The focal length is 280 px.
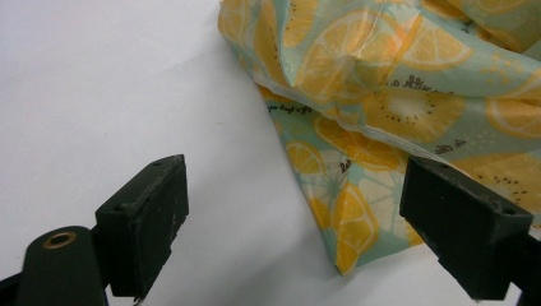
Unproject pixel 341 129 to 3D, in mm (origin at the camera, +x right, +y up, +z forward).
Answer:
(45, 15, 177)

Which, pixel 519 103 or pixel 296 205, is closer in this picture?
pixel 519 103

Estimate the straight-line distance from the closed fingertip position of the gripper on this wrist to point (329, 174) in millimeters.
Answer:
42

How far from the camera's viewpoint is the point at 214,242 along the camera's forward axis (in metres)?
0.144

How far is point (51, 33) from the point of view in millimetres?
216

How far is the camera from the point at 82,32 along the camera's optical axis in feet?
0.716

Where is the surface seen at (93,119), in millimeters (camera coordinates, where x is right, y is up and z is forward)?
(-115, 22, 179)

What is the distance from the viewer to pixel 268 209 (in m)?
0.154

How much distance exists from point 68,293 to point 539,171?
0.179 meters

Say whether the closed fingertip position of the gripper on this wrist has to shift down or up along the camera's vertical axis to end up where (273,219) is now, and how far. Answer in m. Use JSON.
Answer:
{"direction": "down", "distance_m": 0.029}

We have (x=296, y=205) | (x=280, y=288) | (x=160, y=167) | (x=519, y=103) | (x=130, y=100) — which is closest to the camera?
(x=160, y=167)

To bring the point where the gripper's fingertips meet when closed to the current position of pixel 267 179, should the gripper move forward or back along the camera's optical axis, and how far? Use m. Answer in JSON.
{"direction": "forward", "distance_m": 0.050}

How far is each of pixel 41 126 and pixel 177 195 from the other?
5.79 inches

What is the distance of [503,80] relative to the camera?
0.105 metres

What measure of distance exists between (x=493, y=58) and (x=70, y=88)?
9.43 inches

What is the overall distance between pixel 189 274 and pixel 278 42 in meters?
0.123

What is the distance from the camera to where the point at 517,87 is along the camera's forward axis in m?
0.106

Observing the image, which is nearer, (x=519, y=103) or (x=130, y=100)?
(x=519, y=103)

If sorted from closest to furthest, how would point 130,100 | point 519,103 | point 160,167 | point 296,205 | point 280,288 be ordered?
point 160,167 < point 519,103 < point 280,288 < point 296,205 < point 130,100

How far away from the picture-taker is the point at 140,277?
6.7 centimetres

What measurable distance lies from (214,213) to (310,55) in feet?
0.312

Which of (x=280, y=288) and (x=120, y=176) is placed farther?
(x=120, y=176)

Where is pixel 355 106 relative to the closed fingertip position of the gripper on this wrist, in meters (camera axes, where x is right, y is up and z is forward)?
(0.031, 0.030, 0.018)

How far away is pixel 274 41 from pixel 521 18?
0.203 metres

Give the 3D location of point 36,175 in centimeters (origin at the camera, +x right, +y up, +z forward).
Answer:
(-13.5, -1.3, 15.8)

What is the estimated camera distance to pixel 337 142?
0.538 ft

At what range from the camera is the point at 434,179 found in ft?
0.267
